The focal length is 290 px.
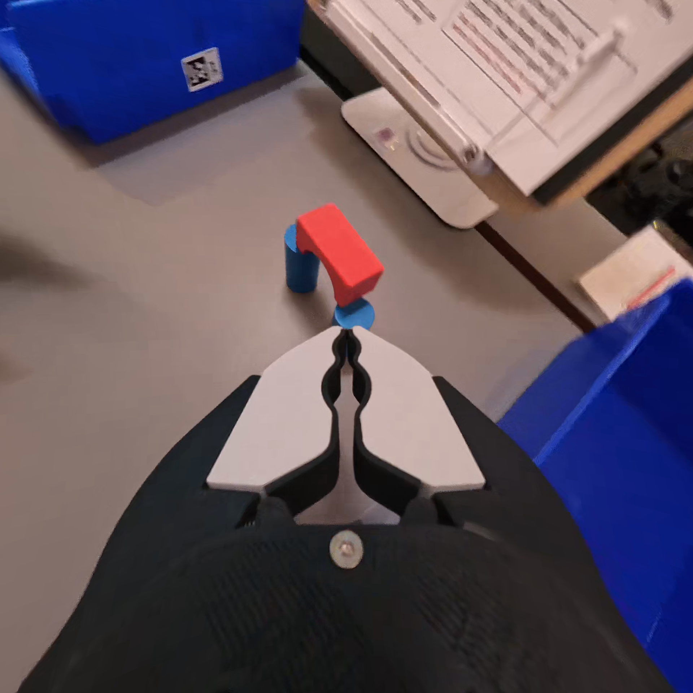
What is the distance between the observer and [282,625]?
0.042 m

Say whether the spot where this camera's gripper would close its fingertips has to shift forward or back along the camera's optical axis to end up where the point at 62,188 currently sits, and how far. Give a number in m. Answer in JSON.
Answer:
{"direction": "forward", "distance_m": 0.122}

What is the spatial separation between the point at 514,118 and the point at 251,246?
23.3 centimetres

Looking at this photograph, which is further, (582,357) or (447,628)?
(582,357)

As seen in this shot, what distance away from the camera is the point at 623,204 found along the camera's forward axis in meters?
1.569

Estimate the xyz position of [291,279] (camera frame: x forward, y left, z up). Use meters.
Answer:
(0.257, 0.049, 0.059)

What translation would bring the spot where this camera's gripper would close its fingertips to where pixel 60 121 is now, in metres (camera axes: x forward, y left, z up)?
(0.106, 0.247, 0.187)

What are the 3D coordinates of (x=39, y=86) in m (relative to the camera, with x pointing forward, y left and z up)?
(0.226, 0.238, 0.202)

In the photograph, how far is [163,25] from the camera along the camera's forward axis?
25.1 cm

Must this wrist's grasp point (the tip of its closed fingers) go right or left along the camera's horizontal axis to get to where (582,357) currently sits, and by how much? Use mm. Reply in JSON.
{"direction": "right", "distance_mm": 189}

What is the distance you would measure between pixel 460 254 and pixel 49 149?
0.422m

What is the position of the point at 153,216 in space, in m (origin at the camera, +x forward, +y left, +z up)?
(0.274, 0.182, 0.122)

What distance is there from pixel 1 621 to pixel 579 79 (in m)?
0.481

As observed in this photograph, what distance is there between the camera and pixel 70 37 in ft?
0.716

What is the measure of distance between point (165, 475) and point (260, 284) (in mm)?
224

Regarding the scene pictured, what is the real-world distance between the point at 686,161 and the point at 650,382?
8.042 ft

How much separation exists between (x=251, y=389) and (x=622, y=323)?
287 mm

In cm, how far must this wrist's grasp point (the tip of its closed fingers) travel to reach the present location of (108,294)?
22.5

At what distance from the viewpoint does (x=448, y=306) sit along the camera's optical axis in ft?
0.977

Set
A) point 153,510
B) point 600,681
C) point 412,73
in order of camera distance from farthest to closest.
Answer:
1. point 412,73
2. point 153,510
3. point 600,681

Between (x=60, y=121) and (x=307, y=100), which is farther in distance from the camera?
(x=307, y=100)

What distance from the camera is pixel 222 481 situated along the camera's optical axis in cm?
6.5

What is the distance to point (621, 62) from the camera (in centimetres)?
17.3

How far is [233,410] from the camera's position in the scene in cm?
8.4

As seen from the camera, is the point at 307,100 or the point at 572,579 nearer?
the point at 572,579

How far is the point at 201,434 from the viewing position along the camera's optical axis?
7.6 centimetres

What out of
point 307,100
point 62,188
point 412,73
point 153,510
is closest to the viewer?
point 153,510
